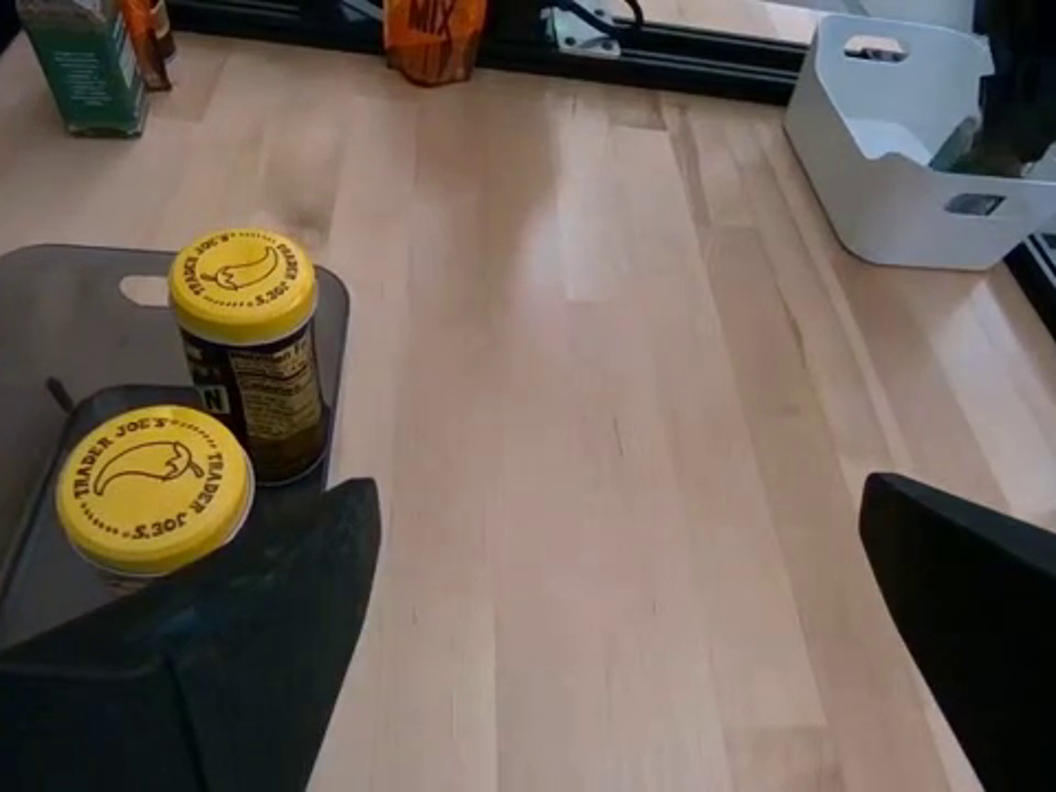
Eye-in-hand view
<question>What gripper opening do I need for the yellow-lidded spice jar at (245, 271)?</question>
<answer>43 millimetres</answer>
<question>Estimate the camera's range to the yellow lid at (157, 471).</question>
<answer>195 millimetres</answer>
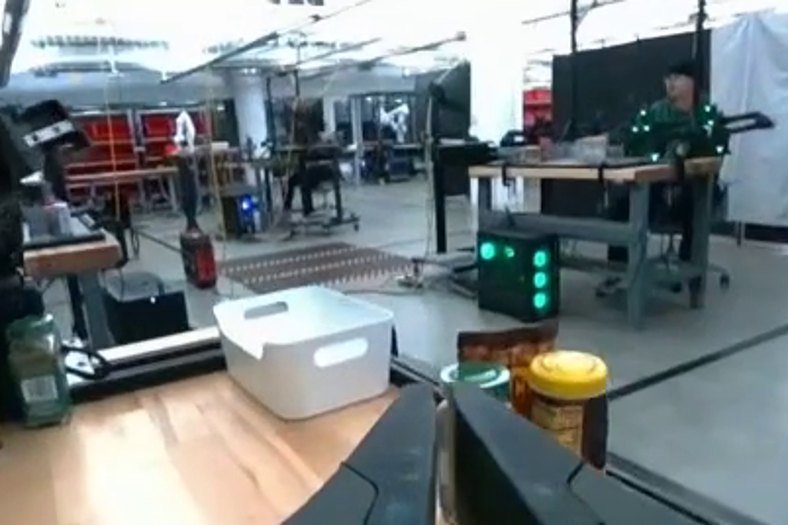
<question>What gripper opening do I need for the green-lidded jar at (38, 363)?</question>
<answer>44 millimetres</answer>
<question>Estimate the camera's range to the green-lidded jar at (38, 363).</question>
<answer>600 millimetres</answer>
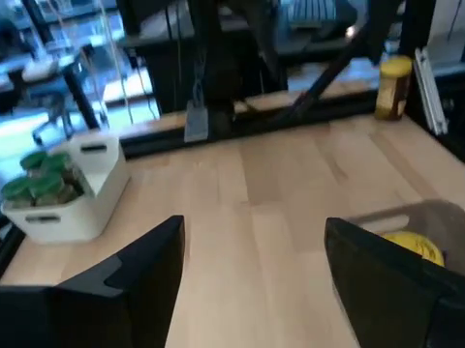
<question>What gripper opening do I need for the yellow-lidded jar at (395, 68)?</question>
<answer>47 millimetres</answer>
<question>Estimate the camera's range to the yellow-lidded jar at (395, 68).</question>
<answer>540 millimetres</answer>
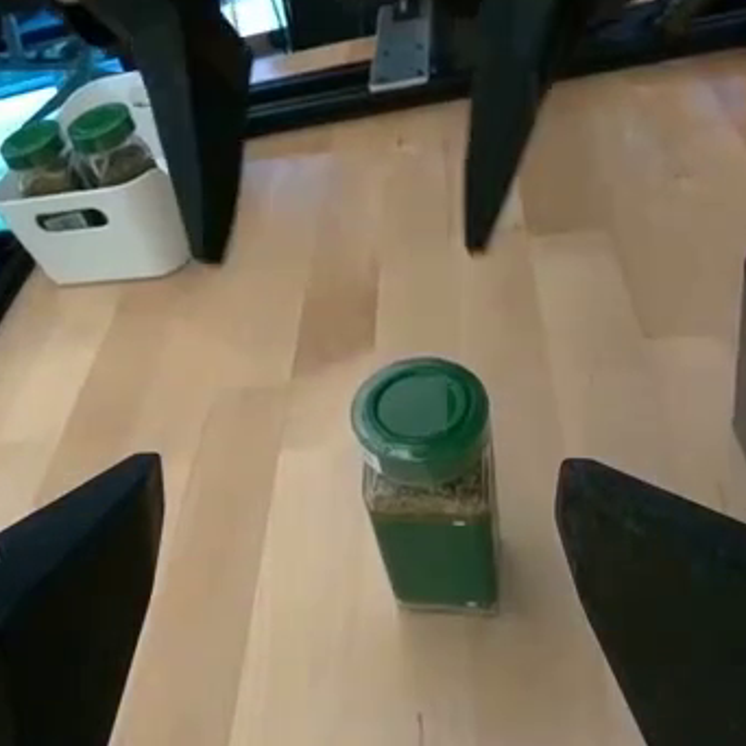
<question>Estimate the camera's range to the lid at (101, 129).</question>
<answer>466 millimetres</answer>
